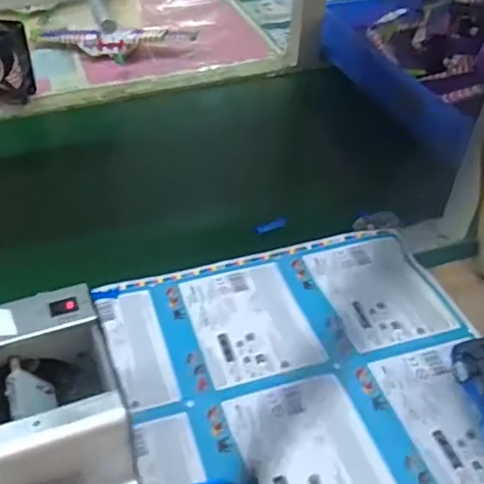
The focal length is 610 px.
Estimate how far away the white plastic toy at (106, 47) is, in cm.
105.3
